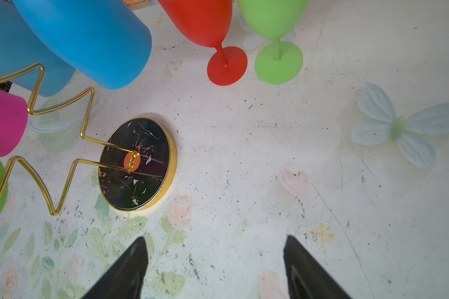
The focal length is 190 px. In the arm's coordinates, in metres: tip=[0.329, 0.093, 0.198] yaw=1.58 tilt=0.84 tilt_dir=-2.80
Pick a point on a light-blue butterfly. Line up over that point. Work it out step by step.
Light-blue butterfly: at (439, 119)
Where the gripper would land: (260, 219)
Error right in the image: about 0.216 m
Error up in the image: about 0.108 m
Image right, in the arm's axes = (cos(yaw), sin(yaw)) = (cos(1.58), sin(1.58)) = (-0.009, 1.000)
Image up, in the arm's axes = (-sin(yaw), cos(yaw)) = (-1.000, -0.009)
Move = error right * image right + error up * image up = 0.216 * (-0.009, 1.000) + 0.108 * (-1.000, -0.009) = (-0.110, 0.215) m
Goal = tip + move = (0.329, 0.093) + (-0.110, 0.215) = (0.219, 0.308) m
Distance to move = sqrt((-0.110)^2 + 0.215^2) = 0.242 m
Lined up before the move (within 0.02 m)? 0.242 >= 0.02, so no
